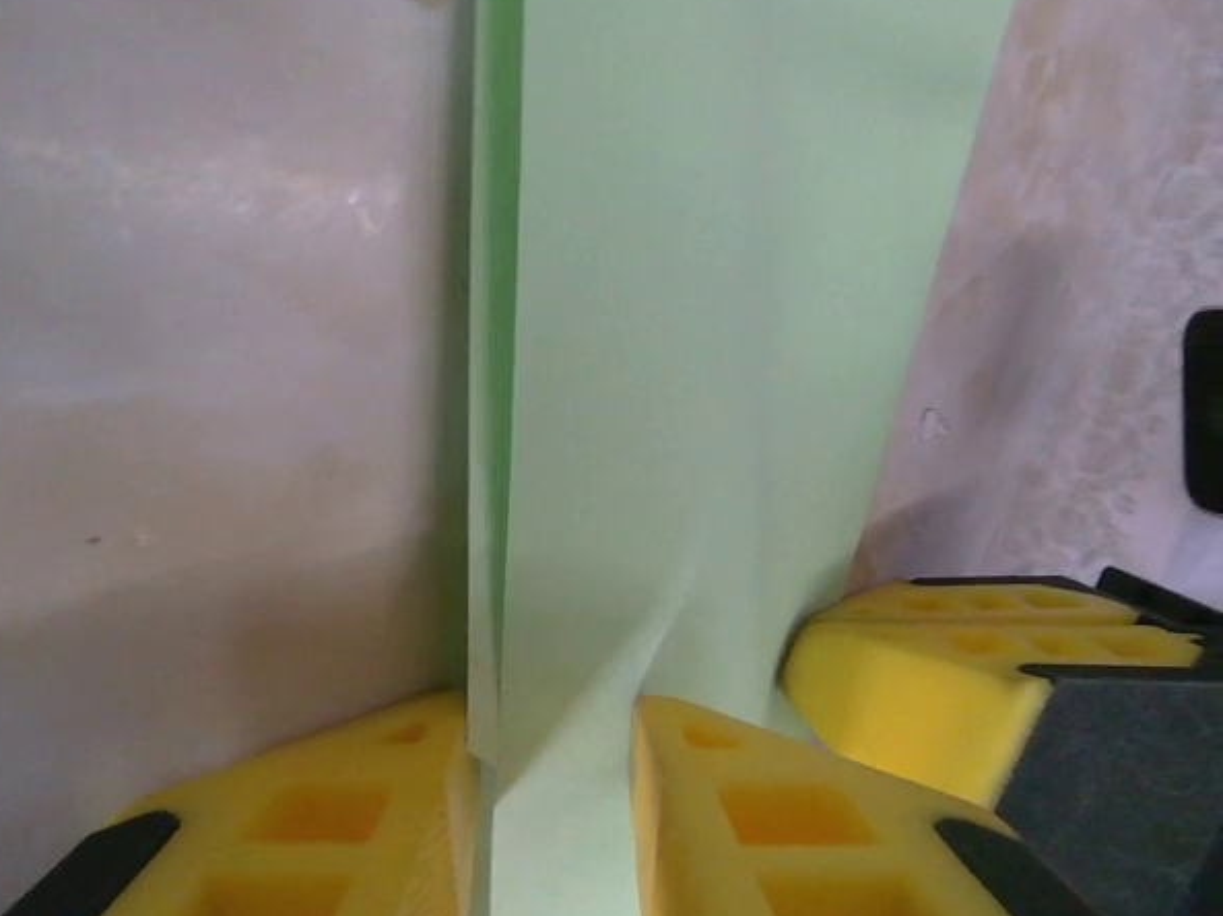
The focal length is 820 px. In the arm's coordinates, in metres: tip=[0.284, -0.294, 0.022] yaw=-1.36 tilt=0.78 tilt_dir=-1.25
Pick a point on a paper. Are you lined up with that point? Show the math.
Paper: pixel (749, 110)
Where the gripper would land, going straight down: (521, 709)
Gap right in the picture ≈ 0.035 m
Gap up in the picture ≈ 0.067 m
Picture right, in the arm's axes = (cos(yaw), sin(yaw)) = (cos(-1.36), sin(-1.36)) = (0.209, -0.978)
Picture up, in the arm's axes = (-sin(yaw), cos(yaw)) = (0.978, 0.209)
Move = gap right · picture right + gap up · picture up = 0.035 · (0.209, -0.978) + 0.067 · (0.978, 0.209) = (0.073, -0.020) m
Target = tip + move = (0.284, -0.294) + (0.073, -0.020) = (0.357, -0.314) m
Distance to move = √(0.073² + (-0.020)²) = 0.076 m
Lined up (within 0.02 m)? 0.076 ≥ 0.02, so no
